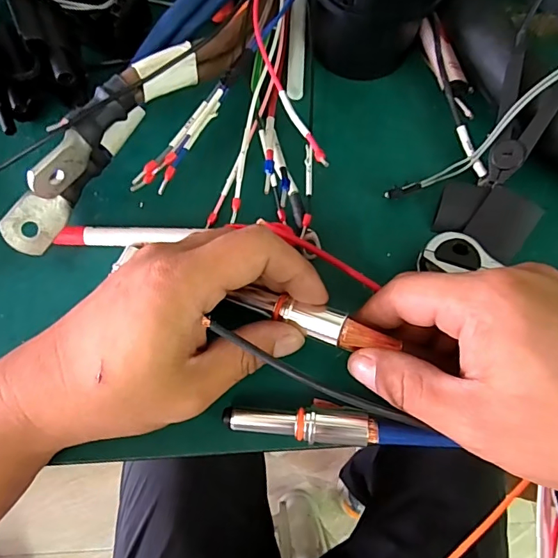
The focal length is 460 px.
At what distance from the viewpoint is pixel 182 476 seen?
1.462ft

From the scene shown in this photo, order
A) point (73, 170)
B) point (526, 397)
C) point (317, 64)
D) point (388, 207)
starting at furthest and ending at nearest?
point (317, 64) > point (388, 207) > point (73, 170) > point (526, 397)

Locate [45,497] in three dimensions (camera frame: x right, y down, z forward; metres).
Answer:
(-0.499, 0.468, 0.926)

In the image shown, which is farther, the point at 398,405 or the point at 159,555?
the point at 159,555

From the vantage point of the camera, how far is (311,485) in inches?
38.08

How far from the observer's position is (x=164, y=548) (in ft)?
1.368

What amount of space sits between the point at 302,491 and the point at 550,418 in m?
0.914

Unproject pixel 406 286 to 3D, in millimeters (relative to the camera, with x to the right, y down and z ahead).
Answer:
(52, 4, 190)

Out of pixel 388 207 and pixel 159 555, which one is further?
pixel 159 555

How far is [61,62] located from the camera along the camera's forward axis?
9.48 inches

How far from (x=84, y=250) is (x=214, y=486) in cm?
31.1

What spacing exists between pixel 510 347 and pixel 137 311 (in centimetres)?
13.1

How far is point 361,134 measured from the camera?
0.288m

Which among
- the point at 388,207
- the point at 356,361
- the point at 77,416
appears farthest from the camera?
the point at 388,207

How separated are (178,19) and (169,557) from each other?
1.423 ft

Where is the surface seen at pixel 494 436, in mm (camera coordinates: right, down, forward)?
(76, 56, 160)

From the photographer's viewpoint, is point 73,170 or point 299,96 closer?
point 73,170

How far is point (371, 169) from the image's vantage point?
10.97 inches

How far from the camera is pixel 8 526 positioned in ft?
2.969

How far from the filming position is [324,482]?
3.192 feet

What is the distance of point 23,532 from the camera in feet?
2.987

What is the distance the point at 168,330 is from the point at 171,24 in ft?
0.594

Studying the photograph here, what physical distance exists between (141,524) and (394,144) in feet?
1.354
